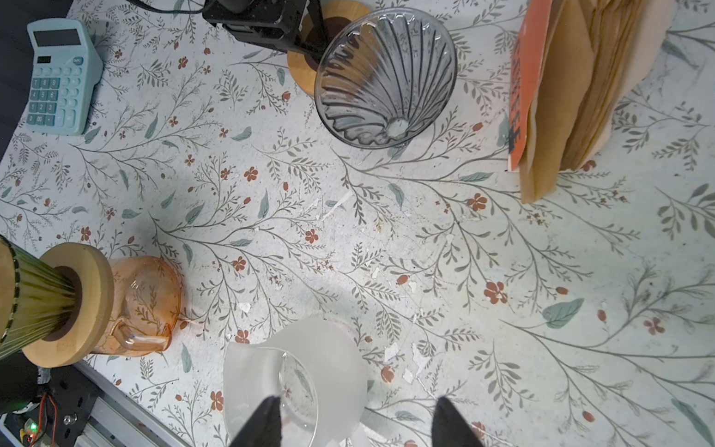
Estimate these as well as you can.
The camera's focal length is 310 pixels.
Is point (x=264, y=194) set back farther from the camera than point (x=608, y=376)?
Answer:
Yes.
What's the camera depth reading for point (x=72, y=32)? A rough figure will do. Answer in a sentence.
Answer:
Point (x=72, y=32) has a depth from the camera of 445 millimeters.
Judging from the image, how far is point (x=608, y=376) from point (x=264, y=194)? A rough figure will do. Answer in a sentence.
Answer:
The 3D distance between point (x=608, y=376) and point (x=264, y=194) comes to 344 millimeters.
